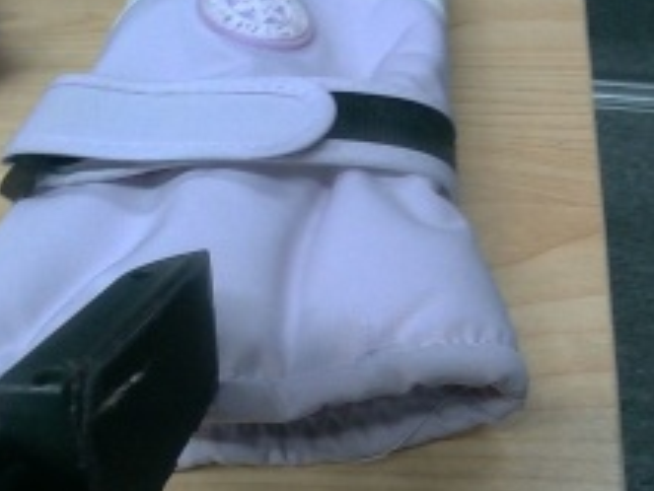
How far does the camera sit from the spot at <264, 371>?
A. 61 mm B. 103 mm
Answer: B
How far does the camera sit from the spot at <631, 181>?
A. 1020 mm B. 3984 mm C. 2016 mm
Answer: A
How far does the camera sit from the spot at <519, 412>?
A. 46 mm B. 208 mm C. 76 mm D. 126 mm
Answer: D
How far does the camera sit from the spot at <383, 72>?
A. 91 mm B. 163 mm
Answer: B
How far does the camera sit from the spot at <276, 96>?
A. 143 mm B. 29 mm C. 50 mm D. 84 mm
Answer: A
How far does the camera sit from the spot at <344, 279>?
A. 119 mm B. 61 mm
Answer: A
